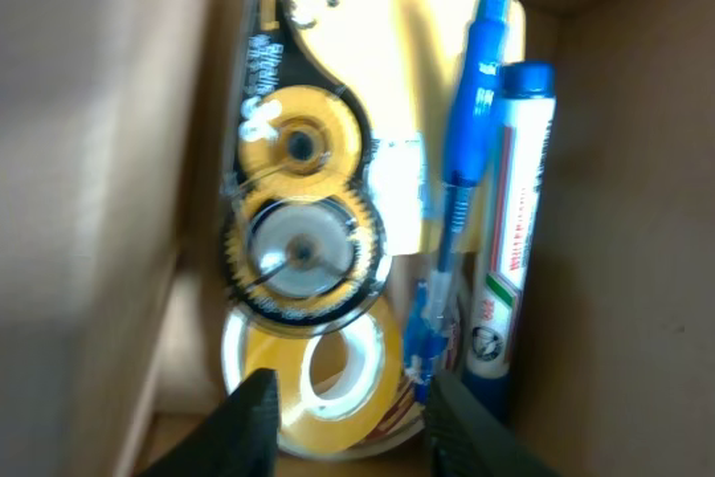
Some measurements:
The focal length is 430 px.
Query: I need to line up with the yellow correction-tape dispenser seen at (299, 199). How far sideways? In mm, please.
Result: Left: 11 mm
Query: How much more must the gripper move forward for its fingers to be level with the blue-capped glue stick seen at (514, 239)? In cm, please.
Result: 4 cm
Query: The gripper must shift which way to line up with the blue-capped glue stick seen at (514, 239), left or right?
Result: Right
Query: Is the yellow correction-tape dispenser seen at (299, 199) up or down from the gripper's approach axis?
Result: Up
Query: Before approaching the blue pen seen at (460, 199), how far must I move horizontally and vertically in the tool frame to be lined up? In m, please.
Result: Right: 0.03 m and up: 0.03 m
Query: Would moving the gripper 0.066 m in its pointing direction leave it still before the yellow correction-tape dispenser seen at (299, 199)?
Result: No
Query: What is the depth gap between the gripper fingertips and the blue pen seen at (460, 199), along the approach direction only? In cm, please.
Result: 4 cm
